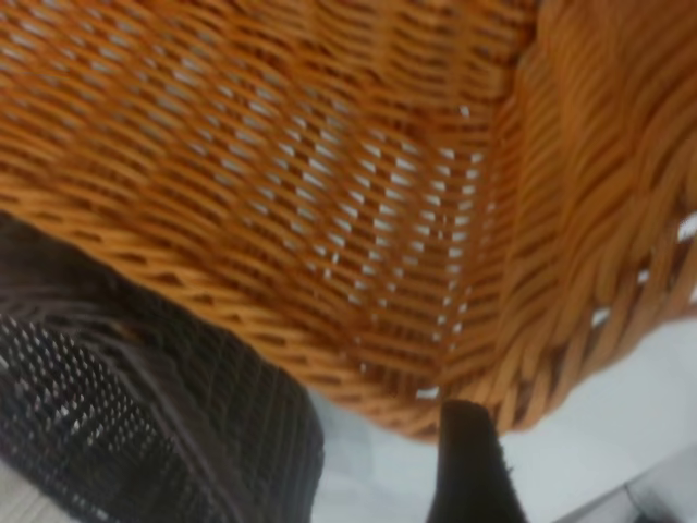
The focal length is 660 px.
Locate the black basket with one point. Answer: (131, 425)
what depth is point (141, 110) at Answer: 0.19m
